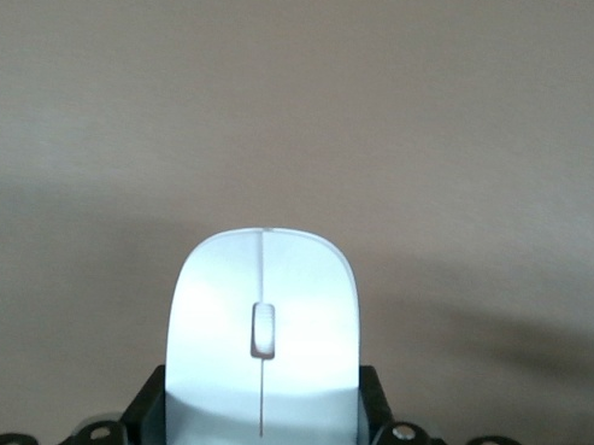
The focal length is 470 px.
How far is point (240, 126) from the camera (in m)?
0.271
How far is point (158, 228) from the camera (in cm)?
27.4
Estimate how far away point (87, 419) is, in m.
0.279
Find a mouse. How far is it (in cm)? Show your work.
Location: (262, 379)
Opposite edges: (166, 370), (358, 370)
Size in pixels = 358 - 166 = 192 px
Physical size ~ 5.5 cm
Distance = focal length * physical size / size in pixels = 470 * 5.5 / 192 = 13.5 cm
